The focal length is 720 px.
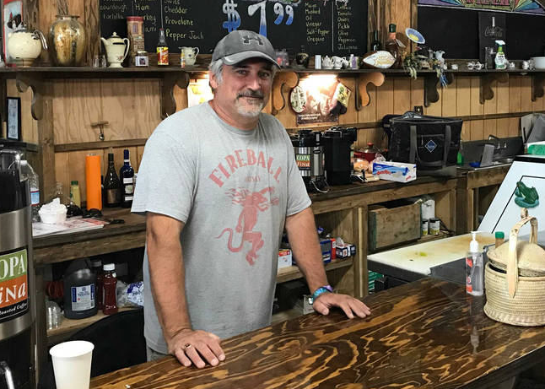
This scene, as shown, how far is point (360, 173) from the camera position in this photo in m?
5.09

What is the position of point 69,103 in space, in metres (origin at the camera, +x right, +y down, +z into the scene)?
(-1.13, -0.51, 4.11)

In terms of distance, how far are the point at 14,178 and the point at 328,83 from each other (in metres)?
4.32

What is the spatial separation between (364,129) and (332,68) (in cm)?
69

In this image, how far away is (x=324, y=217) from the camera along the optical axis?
488 centimetres

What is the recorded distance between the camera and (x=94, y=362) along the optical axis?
2256 mm

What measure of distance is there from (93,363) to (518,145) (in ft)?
17.0

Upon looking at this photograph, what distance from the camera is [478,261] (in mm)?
2313

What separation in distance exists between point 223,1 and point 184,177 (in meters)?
2.68

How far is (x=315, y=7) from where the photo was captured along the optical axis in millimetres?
5189

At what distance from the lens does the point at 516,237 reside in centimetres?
204

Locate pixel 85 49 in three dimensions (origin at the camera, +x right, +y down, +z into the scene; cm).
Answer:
(-102, -79, 398)

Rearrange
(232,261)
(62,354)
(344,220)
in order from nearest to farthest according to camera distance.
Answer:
(62,354) → (232,261) → (344,220)

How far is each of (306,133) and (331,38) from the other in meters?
1.08

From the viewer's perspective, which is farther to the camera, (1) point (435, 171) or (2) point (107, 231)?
(1) point (435, 171)

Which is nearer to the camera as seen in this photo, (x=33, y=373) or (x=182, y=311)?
(x=33, y=373)

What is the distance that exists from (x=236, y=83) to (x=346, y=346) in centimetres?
93

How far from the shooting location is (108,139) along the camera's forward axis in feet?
14.0

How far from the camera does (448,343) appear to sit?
197 centimetres

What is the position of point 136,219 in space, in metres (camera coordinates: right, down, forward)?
(-0.71, 0.13, 3.86)

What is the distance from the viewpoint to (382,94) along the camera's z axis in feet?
18.6

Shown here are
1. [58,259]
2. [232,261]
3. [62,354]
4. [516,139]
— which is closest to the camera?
[62,354]
